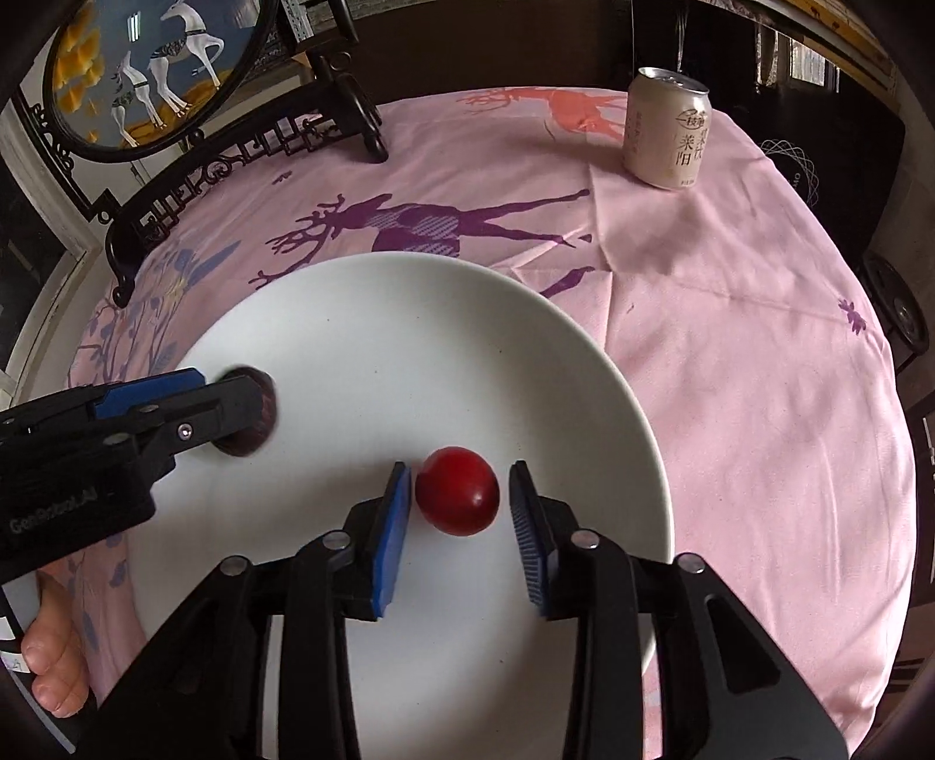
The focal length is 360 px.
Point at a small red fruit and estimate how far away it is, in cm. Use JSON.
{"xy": [457, 491], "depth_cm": 10.7}
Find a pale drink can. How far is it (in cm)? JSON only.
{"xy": [667, 129], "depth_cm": 16.9}
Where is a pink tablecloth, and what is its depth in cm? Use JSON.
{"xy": [731, 351], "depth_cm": 14.4}
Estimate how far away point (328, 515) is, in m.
0.140
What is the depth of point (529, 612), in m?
0.111
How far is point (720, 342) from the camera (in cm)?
14.7
